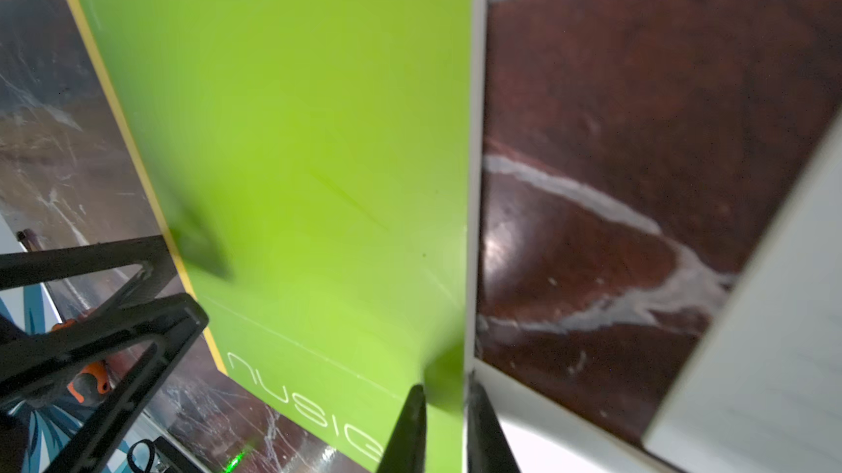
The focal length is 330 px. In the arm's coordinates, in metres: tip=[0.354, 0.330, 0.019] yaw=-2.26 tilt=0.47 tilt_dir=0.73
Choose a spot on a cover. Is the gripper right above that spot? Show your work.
Cover: at (286, 127)
Where the gripper would land: (453, 387)
Error right in the image ≈ -0.047 m
Error up in the image ≈ 0.070 m
Image right, in the arm's axes = (cos(yaw), sin(yaw)) = (cos(-2.26), sin(-2.26)) = (-0.636, -0.772)
Image up, in the arm's axes = (-sin(yaw), cos(yaw)) = (0.772, -0.636)
Move = error right * image right + error up * image up = -0.047 * (-0.636, -0.772) + 0.070 * (0.772, -0.636) = (0.084, -0.008) m
Goal = tip + move = (0.354, 0.330) + (0.084, -0.008) = (0.438, 0.322) m
Length of the move = sqrt(0.084^2 + (-0.008)^2) = 0.084 m
Lined up (within 0.02 m)? 0.084 >= 0.02, so no
